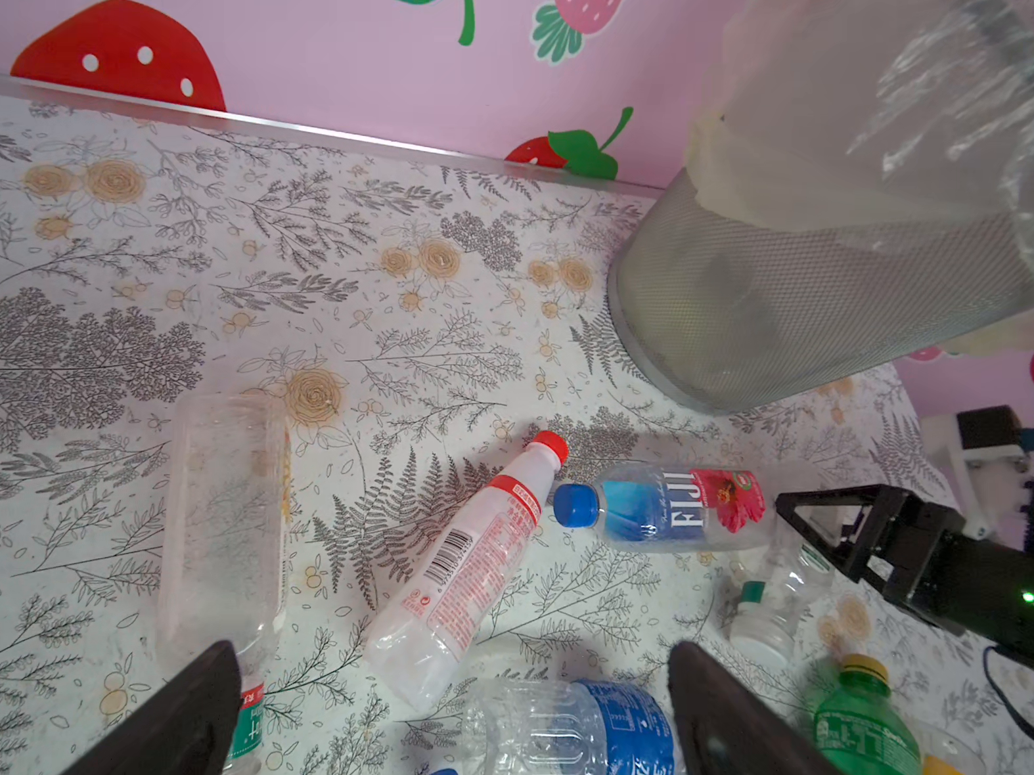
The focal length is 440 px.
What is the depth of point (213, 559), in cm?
28.0
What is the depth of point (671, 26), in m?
0.401
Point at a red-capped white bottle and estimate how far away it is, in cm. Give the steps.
Location: (473, 567)
Edge pixels: (388, 688), (543, 432)
Span in the image = √((543 − 388)² + (688 − 432)²) = 299 px
True span ≈ 19.4 cm
Distance = focal length × true span / span in the image = 440 × 19.4 / 299 = 28.5 cm
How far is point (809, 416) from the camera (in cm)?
47.9
